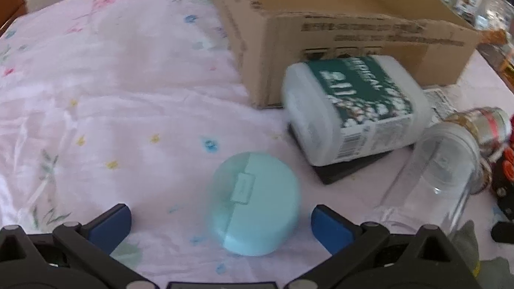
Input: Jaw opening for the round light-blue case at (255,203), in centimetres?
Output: 4.5 centimetres.
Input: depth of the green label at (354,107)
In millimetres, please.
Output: 132 millimetres.
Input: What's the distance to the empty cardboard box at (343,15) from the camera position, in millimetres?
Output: 145 millimetres.
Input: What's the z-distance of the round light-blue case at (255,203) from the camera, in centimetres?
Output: 13.1 centimetres.
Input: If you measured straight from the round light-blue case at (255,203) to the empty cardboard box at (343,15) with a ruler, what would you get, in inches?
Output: 4.9 inches.
